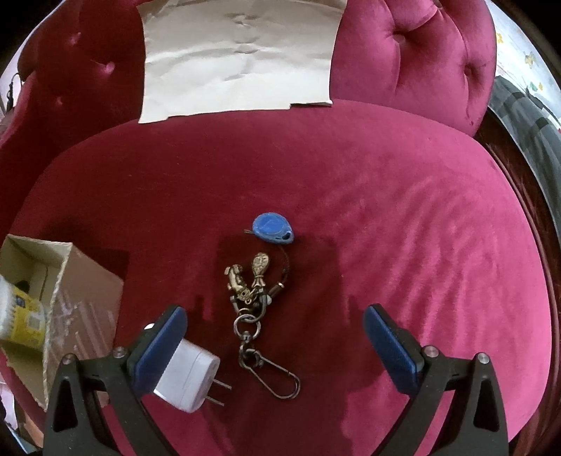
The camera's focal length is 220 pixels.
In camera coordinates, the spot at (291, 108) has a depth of 10 in.
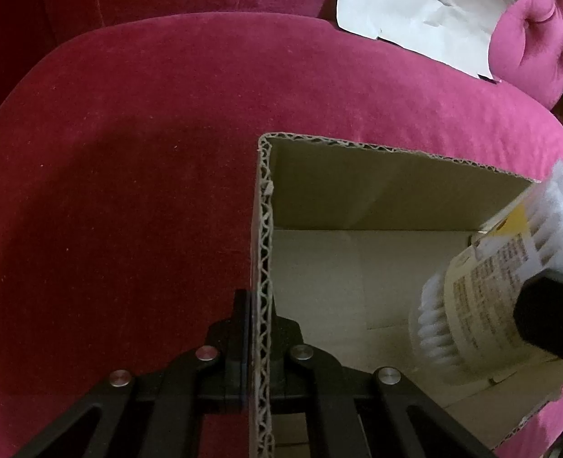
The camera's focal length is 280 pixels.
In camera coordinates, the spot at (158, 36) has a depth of 9 in.
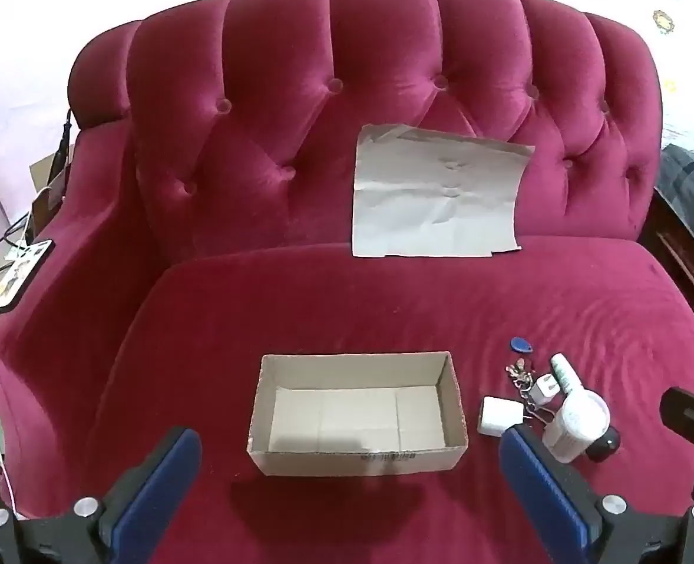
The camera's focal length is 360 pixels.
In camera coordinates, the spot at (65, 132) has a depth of 20 in.
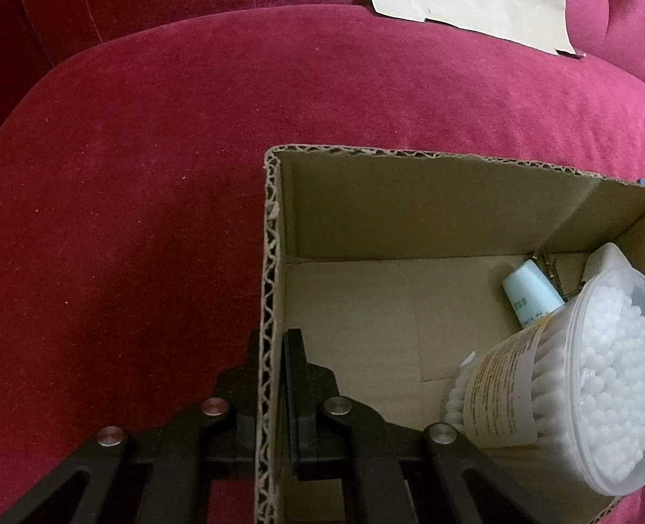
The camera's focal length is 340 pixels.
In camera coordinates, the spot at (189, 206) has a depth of 6 in.
